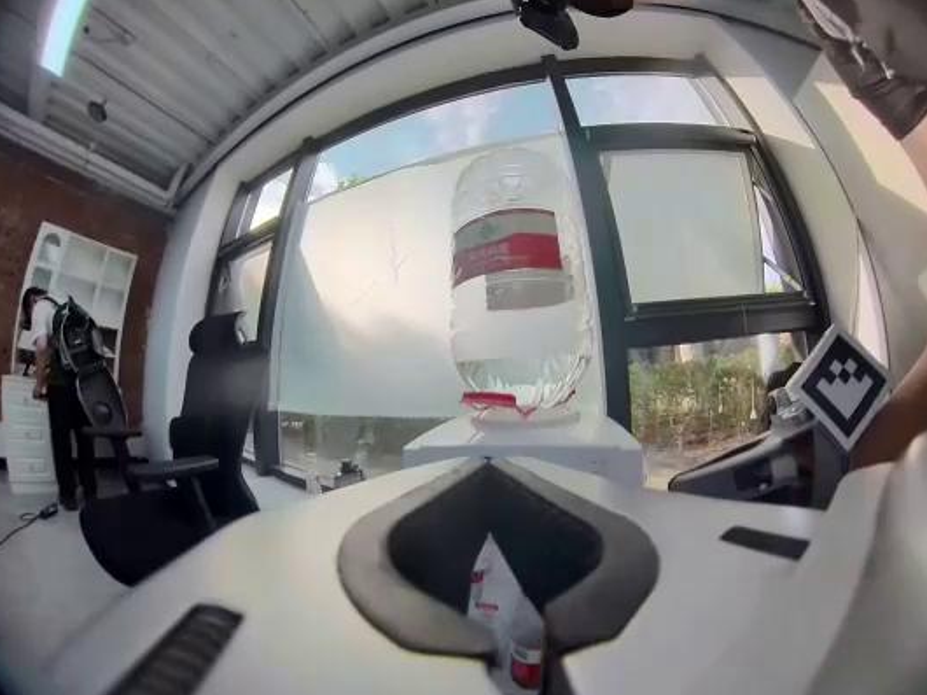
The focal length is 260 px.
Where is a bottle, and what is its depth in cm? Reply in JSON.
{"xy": [522, 326], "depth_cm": 35.8}
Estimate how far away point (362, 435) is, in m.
1.043
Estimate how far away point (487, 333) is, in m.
0.374
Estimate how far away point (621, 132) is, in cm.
88.5
